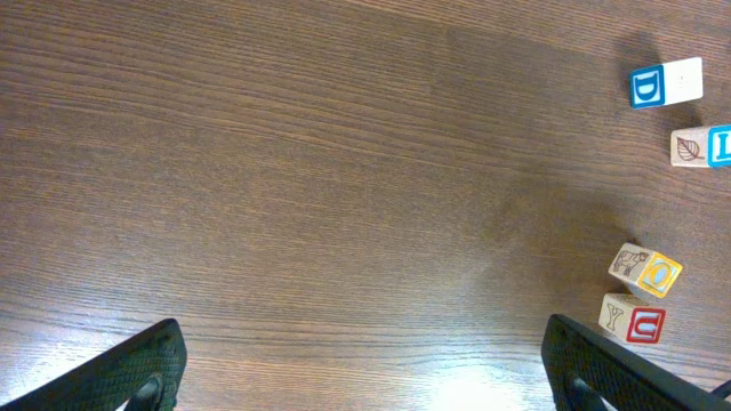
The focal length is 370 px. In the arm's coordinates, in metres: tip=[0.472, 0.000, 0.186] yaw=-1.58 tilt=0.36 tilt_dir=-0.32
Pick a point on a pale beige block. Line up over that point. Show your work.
Pale beige block: at (689, 138)
Where the gripper would land: (336, 220)
Error right in the picture ≈ 0.279 m
Error up in the picture ≈ 0.067 m
Picture right, in the arm's axes = (cos(yaw), sin(yaw)) = (cos(-1.58), sin(-1.58)) = (-0.009, -1.000)
Picture up, in the arm's axes = (-sin(yaw), cos(yaw)) = (1.000, -0.009)
Move = error right * picture right + error up * picture up = 0.279 * (-0.009, -1.000) + 0.067 * (1.000, -0.009) = (0.064, -0.280) m
Goal = tip + move = (0.472, 0.000) + (0.064, -0.280) = (0.536, -0.280) m
Distance to move = sqrt(0.064^2 + (-0.280)^2) = 0.287 m
Lined up before the move (within 0.02 m)? 0.287 >= 0.02, so no
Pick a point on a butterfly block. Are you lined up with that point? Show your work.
Butterfly block: at (641, 267)
Where the gripper would land: (336, 220)
Error right in the picture ≈ 0.241 m
Error up in the picture ≈ -0.036 m
Picture right, in the arm's axes = (cos(yaw), sin(yaw)) = (cos(-1.58), sin(-1.58)) = (-0.009, -1.000)
Picture up, in the arm's axes = (-sin(yaw), cos(yaw)) = (1.000, -0.009)
Move = error right * picture right + error up * picture up = 0.241 * (-0.009, -1.000) + (-0.036) * (1.000, -0.009) = (-0.038, -0.241) m
Goal = tip + move = (0.472, 0.000) + (-0.038, -0.241) = (0.434, -0.241) m
Distance to move = sqrt((-0.038)^2 + (-0.241)^2) = 0.244 m
Lined up (within 0.02 m)? 0.244 >= 0.02, so no
